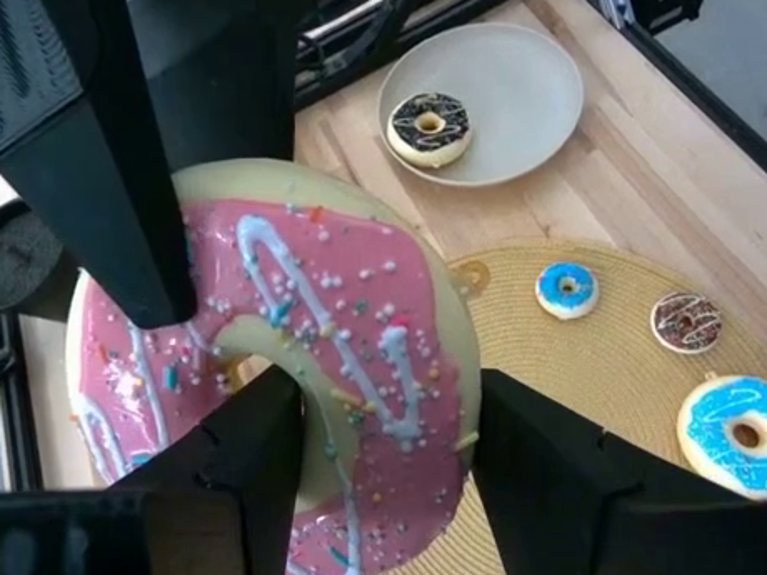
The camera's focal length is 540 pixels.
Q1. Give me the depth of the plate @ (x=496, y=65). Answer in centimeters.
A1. Roughly 55.6 cm.

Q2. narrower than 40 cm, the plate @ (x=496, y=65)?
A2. yes

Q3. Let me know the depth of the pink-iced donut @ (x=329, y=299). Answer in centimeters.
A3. Looks like 8.0 cm.

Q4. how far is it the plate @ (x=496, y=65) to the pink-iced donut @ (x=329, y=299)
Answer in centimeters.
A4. My estimate is 55.4 cm.

